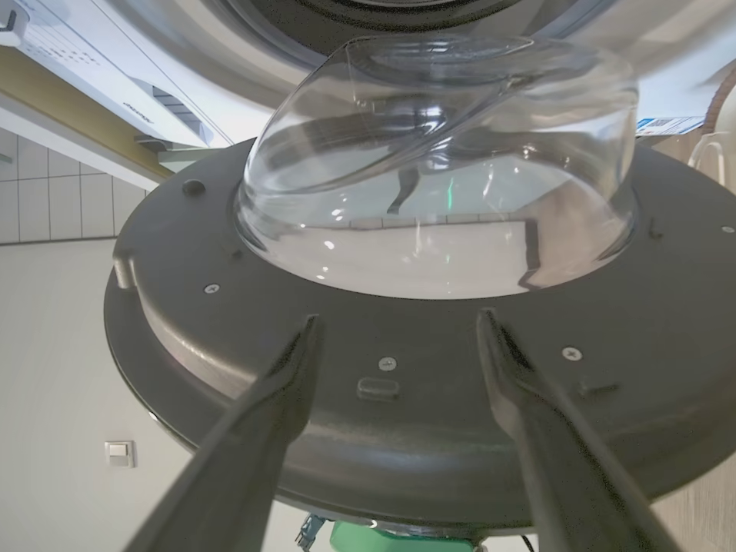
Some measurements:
Input: How far does the spot at pixel (415, 486) lie from the point of view of this shot in cm?
Output: 12.1 cm
Input: From where this photo was taken, how far away is the spot at pixel (53, 39) in cm?
Output: 35.0 cm
Input: Tell me if the spot at pixel (238, 101) is nearer to the camera than 100 cm. (Y/N)
Output: Y
Input: Distance from camera: which is greater, the spot at pixel (571, 31) or the spot at pixel (654, 461)?
Output: the spot at pixel (571, 31)
Input: Between the spot at pixel (146, 98) and the spot at pixel (374, 470), which is further from where the shot was taken?
Output: the spot at pixel (146, 98)
Input: Not the pixel distance, the real one: how far is the spot at pixel (571, 31) from the spot at pixel (415, 486) in cm?
Output: 38.3 cm
Input: how far is it the spot at pixel (146, 98) to the spot at pixel (238, 101)
Give it in cm.
Output: 10.8 cm
Input: Kindly provide the distance between the spot at pixel (374, 470) and the spot at pixel (654, 461). Give it in cm.
Output: 9.4 cm
